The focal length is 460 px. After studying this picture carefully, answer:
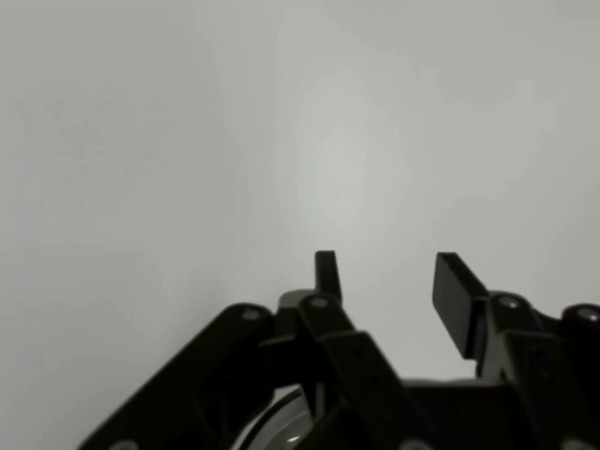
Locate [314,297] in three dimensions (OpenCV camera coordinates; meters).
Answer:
(0.004, 0.020, 0.127)

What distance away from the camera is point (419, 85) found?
404 millimetres

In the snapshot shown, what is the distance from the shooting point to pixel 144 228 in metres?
0.300

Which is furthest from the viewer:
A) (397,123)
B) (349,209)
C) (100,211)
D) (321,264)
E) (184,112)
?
(397,123)

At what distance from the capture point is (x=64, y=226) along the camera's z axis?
294 mm

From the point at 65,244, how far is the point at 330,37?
11.19 inches

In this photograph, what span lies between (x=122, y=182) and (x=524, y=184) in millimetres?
306

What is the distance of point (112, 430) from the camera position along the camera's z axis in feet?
0.271

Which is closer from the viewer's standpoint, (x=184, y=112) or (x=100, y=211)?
(x=100, y=211)

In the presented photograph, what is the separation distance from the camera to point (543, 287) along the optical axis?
12.61 inches

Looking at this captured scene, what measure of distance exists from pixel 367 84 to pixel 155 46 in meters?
0.181

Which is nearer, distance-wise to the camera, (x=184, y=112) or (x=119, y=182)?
(x=119, y=182)

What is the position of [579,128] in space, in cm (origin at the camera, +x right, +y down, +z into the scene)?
(24.9, -8.6, 40.6)

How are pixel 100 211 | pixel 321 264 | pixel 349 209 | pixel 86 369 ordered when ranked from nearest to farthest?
pixel 321 264 < pixel 86 369 < pixel 100 211 < pixel 349 209

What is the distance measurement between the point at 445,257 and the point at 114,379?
19.4 centimetres

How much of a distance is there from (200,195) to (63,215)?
0.087 meters

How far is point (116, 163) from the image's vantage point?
0.322 meters

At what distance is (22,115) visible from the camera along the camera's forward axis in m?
0.331

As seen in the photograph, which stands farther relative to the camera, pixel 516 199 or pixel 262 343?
pixel 516 199

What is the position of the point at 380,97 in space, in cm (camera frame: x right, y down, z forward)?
(6.9, -10.8, 39.0)

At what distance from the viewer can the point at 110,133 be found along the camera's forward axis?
33.4 cm

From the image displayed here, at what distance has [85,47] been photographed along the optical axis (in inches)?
14.63

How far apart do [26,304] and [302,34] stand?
0.309m
